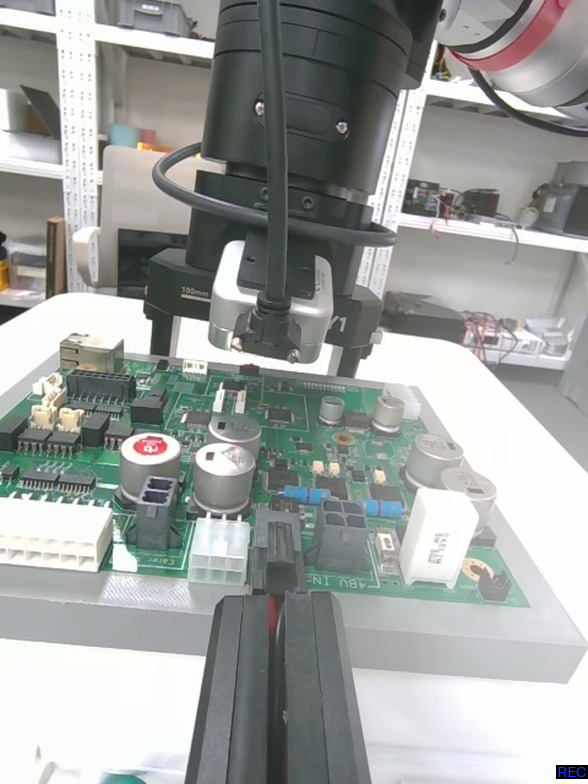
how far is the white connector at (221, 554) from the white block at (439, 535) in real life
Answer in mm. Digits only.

52

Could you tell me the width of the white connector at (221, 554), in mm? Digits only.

14

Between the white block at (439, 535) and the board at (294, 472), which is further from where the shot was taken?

board

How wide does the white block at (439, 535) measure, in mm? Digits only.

15

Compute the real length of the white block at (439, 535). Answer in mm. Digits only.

24

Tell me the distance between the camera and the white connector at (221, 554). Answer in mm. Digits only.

113

